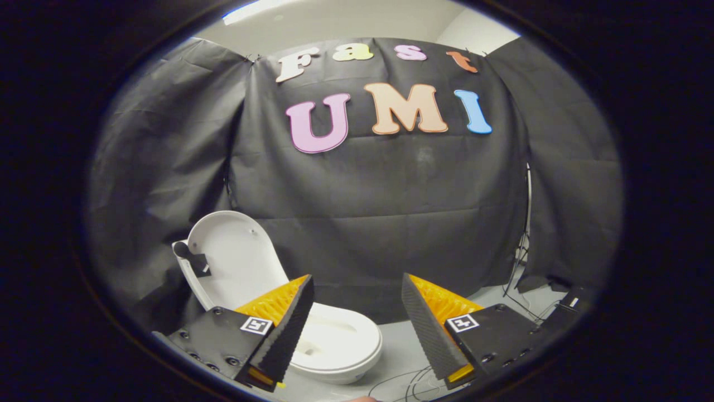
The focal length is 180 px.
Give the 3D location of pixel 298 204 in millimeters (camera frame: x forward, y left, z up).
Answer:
(746, 271, 20)

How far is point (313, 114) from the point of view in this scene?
68.4cm

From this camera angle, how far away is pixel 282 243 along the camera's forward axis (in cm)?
77.2

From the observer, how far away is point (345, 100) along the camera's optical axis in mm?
655

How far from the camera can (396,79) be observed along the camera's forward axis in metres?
0.635

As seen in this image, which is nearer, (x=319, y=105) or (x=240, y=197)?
(x=319, y=105)

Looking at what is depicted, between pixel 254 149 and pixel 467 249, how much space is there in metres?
1.123

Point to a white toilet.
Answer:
(340,346)

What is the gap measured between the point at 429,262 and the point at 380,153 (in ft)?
1.853

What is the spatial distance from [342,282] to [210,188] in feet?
2.589

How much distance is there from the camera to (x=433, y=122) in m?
0.654

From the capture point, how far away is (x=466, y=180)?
2.208 feet

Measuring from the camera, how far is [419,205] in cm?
69.8

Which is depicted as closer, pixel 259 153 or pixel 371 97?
pixel 371 97

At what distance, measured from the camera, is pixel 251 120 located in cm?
69.6

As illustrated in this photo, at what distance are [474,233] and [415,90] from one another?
78.7 cm

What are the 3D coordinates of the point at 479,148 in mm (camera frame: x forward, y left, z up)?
(655, -531, 312)
